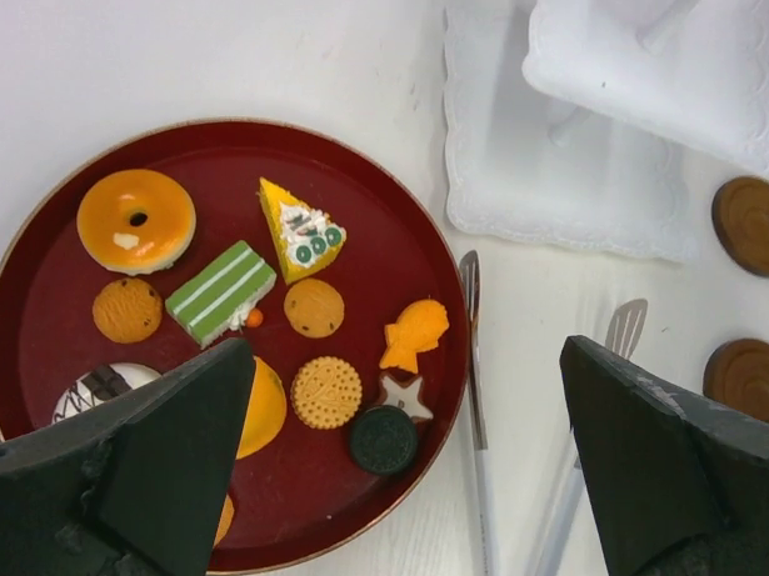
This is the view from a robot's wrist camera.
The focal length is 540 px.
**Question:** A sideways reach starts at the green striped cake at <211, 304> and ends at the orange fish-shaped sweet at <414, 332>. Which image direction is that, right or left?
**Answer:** Right

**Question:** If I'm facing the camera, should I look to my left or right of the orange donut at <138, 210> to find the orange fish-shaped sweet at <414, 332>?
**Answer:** Left

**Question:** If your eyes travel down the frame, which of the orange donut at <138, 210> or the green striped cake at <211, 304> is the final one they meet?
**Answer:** The green striped cake

